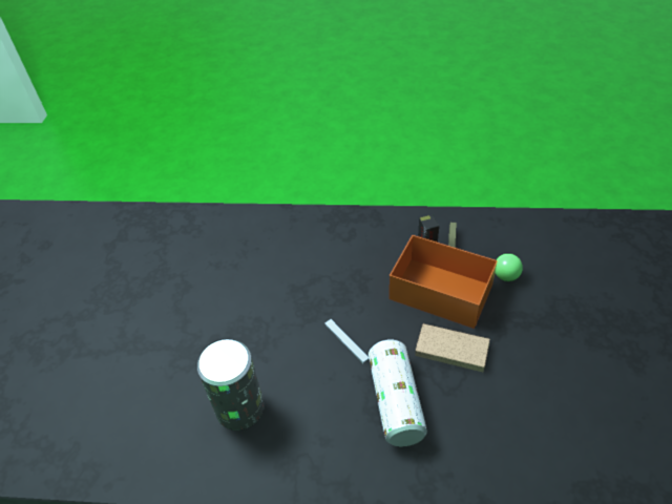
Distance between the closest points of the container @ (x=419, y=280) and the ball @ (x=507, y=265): 0.9 cm
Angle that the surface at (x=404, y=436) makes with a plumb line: 0 degrees
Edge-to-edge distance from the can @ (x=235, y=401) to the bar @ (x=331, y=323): 14.1 cm
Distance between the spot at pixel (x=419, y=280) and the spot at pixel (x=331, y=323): 16.2 cm
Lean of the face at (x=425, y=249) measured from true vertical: 0 degrees
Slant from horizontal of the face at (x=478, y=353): 0 degrees
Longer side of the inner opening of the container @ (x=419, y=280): 13.4 cm
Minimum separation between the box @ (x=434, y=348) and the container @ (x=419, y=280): 2.2 cm
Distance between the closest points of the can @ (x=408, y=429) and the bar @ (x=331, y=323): 1.0 cm
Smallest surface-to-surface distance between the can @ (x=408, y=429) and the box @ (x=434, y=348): 1.7 cm
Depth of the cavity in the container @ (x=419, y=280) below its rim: 5.6 cm
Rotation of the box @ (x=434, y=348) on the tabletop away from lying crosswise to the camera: 18 degrees
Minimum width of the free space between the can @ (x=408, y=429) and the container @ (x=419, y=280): 9.0 cm
